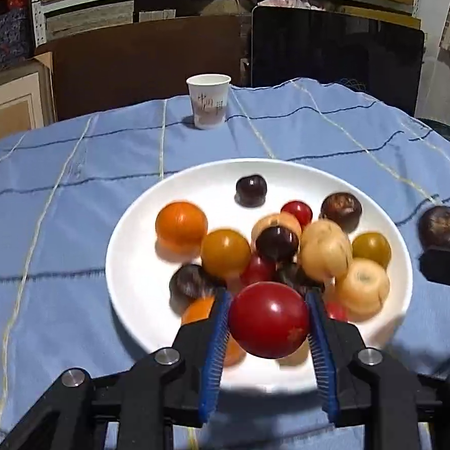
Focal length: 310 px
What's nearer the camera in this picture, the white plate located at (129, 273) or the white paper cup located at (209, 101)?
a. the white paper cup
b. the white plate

b. the white plate

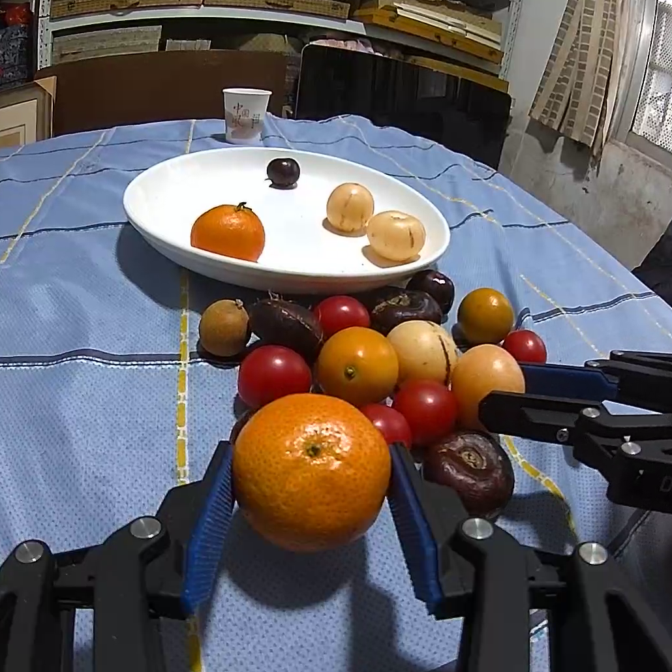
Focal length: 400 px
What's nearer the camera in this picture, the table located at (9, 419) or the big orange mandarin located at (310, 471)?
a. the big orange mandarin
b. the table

a. the big orange mandarin

